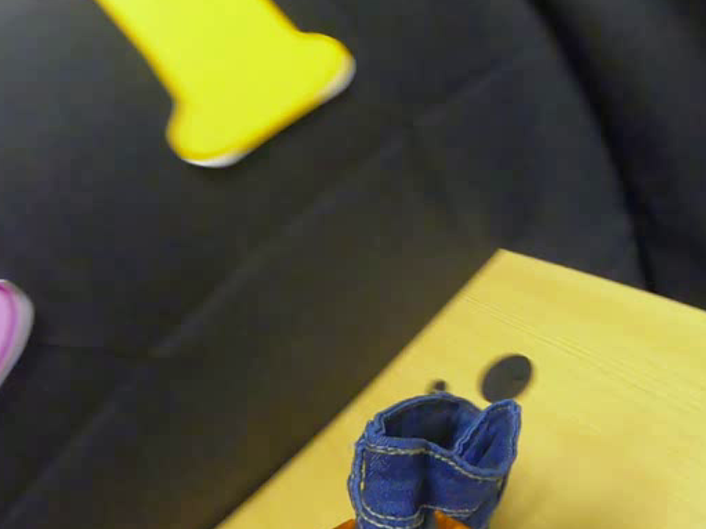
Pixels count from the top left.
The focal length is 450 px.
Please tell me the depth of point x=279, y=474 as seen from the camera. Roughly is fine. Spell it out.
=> four hundred fifty-two millimetres
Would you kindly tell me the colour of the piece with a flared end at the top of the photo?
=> The piece with the flared end is bright yellow.
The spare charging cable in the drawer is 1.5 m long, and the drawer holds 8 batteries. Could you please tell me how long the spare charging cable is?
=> 1.5 m
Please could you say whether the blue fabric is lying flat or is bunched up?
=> Bunched up
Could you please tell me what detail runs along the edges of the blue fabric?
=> Lines of pale stitching run along the edges of the blue fabric.
